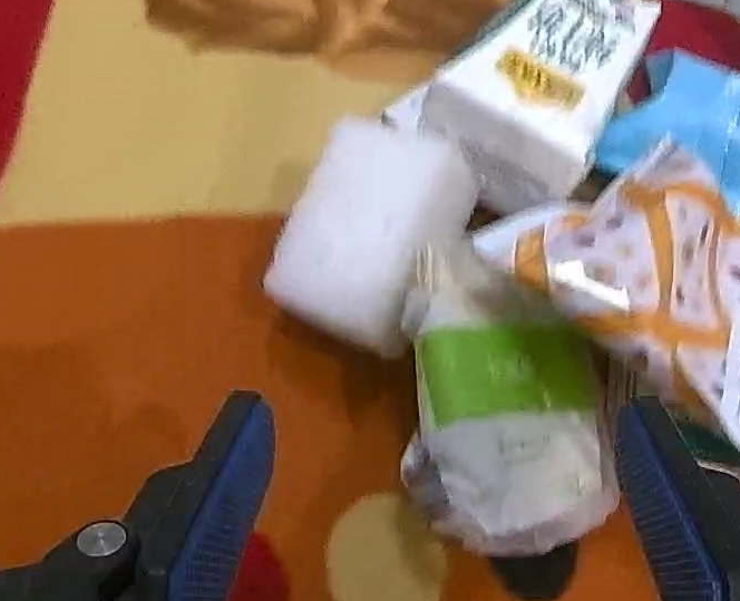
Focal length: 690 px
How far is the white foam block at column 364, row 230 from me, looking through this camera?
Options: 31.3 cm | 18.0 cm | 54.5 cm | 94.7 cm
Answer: 18.0 cm
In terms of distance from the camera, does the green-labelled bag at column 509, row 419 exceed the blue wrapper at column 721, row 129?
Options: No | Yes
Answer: No
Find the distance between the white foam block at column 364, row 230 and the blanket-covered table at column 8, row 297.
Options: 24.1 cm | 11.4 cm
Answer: 11.4 cm
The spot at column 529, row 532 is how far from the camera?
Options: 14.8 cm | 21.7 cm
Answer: 14.8 cm
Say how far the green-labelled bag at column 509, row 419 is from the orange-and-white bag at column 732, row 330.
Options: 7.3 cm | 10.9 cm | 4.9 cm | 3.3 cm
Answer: 7.3 cm
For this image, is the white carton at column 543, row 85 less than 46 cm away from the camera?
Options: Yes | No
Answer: Yes
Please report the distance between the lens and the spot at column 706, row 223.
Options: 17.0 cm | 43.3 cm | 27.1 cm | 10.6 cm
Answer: 17.0 cm
